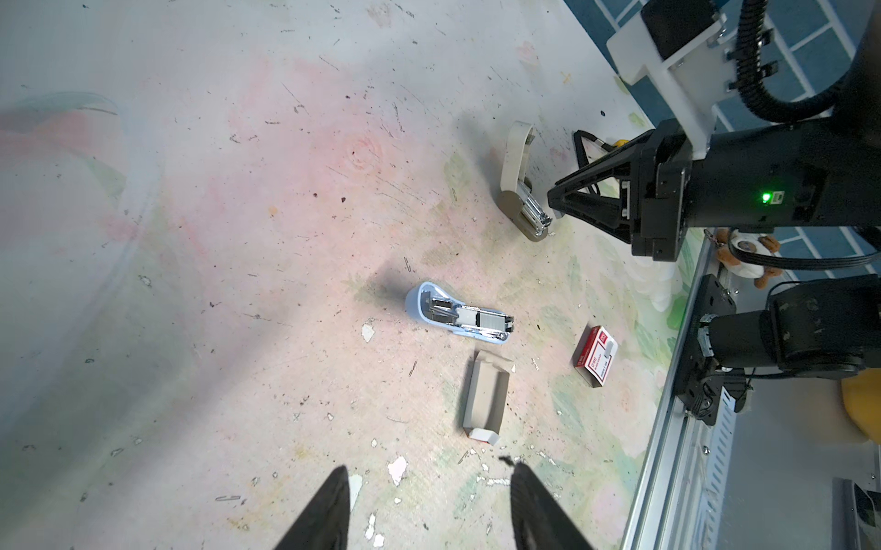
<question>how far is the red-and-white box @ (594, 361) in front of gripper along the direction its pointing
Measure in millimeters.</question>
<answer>186</answer>
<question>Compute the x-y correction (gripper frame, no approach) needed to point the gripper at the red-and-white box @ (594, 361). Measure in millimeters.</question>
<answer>168 to the right, 102 down</answer>
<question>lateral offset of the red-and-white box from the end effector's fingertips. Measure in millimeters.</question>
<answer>168 to the right</answer>
